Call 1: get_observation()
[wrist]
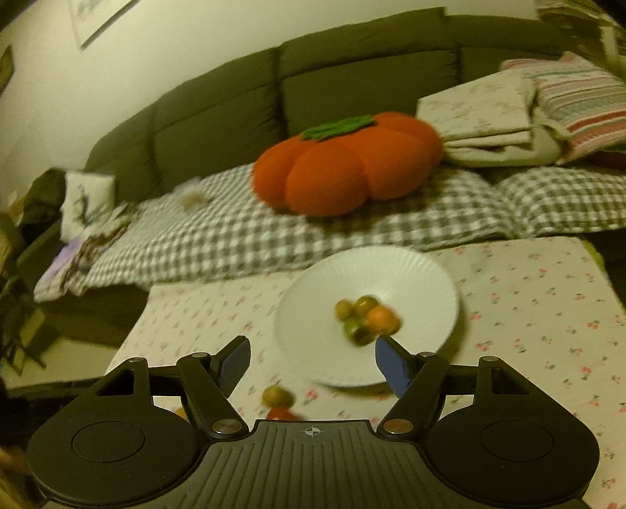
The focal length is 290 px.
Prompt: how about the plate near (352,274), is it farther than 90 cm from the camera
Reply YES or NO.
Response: NO

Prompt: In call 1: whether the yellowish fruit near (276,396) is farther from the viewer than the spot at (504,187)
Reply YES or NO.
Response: NO

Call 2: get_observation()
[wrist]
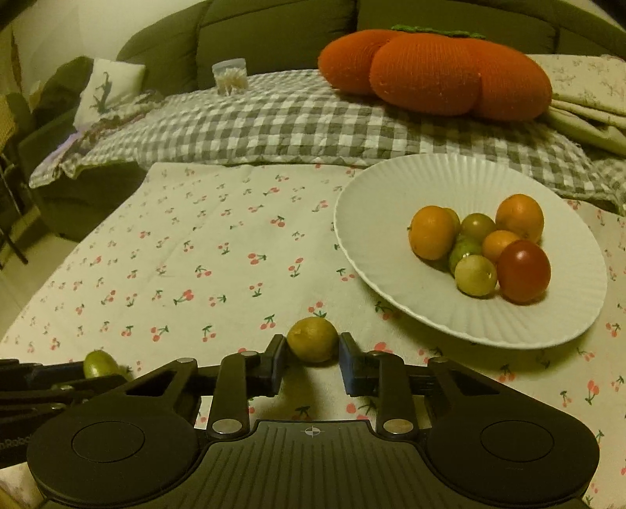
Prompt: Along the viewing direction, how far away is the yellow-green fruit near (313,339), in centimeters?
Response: 13.3 cm

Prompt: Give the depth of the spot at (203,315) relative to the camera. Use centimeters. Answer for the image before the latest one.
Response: 45.7 cm

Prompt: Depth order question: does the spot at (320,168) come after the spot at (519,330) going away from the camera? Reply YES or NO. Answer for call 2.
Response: YES

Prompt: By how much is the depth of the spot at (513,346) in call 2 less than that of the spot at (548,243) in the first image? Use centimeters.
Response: 21.6 cm

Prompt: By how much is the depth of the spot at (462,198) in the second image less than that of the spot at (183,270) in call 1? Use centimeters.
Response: 29.9 cm

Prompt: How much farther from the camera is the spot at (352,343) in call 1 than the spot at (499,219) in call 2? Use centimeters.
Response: 14.1 cm

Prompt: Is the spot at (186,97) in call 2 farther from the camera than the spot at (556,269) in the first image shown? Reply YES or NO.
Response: YES

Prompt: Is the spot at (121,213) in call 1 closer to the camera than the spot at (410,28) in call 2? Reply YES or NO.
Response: NO

